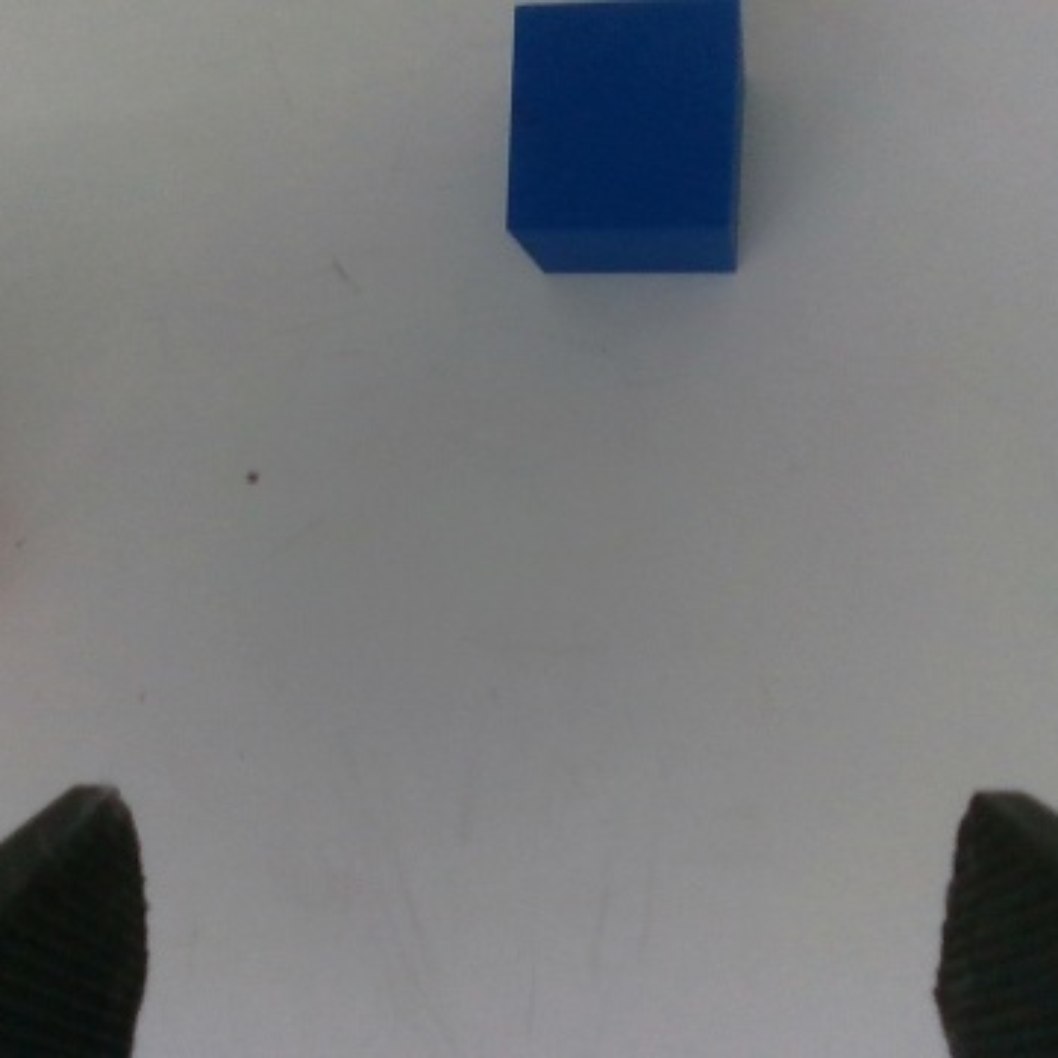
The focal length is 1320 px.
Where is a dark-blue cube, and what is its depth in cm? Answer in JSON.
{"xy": [627, 69], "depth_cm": 28.7}
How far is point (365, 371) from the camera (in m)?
0.356
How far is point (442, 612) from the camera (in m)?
0.351
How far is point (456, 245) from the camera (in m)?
0.351
